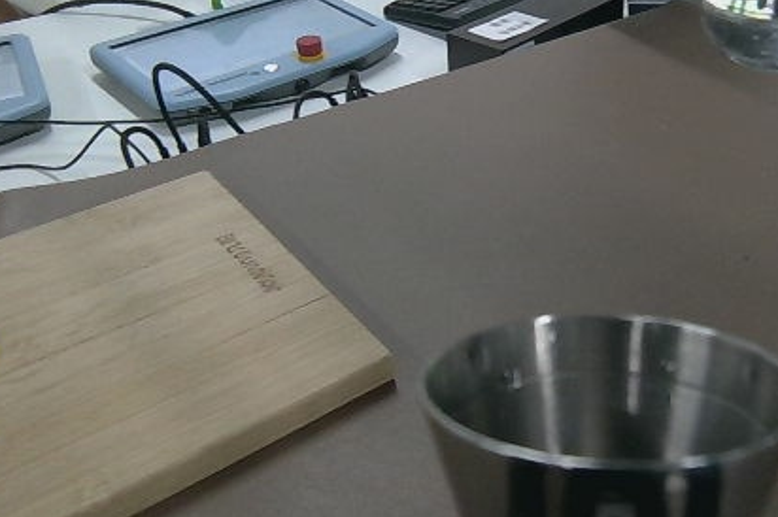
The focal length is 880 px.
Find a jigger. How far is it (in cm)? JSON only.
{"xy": [614, 448], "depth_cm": 16.0}
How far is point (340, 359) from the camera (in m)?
0.438
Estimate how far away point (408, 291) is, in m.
0.511
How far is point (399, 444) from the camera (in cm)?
41.2
